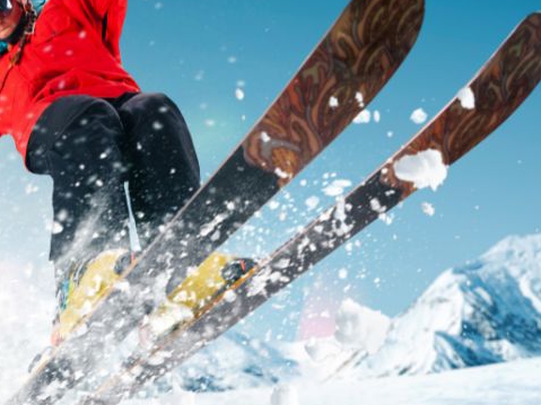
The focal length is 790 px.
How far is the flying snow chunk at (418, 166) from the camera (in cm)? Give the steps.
Endpoints: (393, 168), (449, 168)
True size ≈ 28.2 cm
Apparent size = 449 - 393 = 56 px
Depth = focal length × true size / apparent size = 790 × 28.2 / 56 = 397.8 cm
